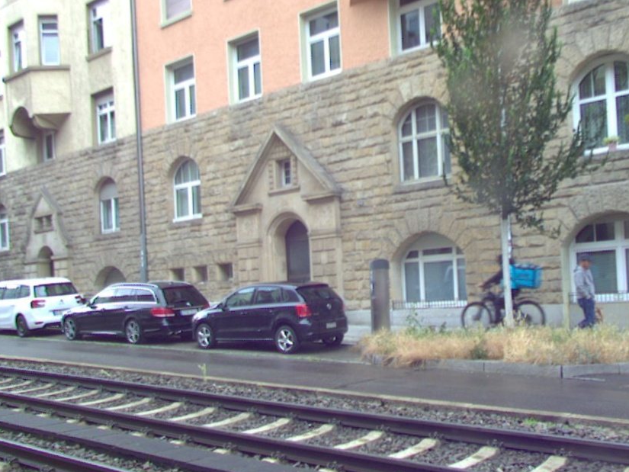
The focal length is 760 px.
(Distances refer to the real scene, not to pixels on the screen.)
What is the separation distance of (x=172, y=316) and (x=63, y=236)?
42.9 ft

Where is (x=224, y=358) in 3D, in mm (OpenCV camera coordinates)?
(-1870, 2476, 15733)

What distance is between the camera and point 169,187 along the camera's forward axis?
25695 millimetres

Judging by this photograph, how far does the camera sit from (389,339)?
546 inches

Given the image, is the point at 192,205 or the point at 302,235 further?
the point at 192,205

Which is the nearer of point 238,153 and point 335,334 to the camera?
point 335,334

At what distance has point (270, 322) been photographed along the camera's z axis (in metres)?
15.8

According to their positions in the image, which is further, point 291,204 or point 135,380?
point 291,204

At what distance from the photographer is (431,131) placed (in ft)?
62.8

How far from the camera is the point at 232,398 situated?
9.41 m

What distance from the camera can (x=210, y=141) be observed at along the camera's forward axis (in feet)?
79.2

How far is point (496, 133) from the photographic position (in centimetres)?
1351

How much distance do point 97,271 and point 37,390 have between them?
1682cm

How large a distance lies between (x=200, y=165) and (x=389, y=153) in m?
7.46

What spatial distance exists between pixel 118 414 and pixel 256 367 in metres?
4.31

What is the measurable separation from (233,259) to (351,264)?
4689 mm

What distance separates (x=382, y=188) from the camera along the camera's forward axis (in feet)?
64.1

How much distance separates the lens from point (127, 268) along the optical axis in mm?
27063

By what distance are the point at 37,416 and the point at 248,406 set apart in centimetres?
256

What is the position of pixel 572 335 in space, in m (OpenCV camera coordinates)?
(4.48, 1.67, 13.03)

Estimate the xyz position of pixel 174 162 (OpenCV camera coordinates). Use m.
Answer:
(-4.59, -2.34, 25.29)

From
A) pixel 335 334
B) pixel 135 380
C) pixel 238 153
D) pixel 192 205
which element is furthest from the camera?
pixel 192 205

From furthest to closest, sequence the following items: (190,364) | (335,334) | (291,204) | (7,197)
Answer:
(7,197), (291,204), (335,334), (190,364)
